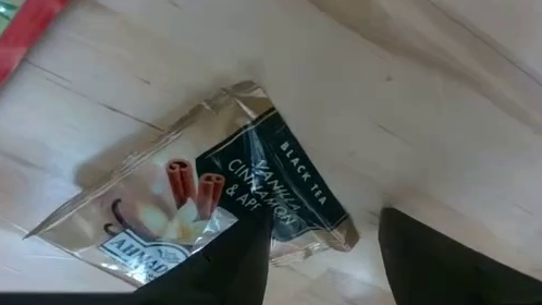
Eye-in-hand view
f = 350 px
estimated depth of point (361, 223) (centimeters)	10.0
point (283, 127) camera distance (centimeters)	8.1
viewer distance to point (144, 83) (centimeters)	7.6
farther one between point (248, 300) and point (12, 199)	point (12, 199)
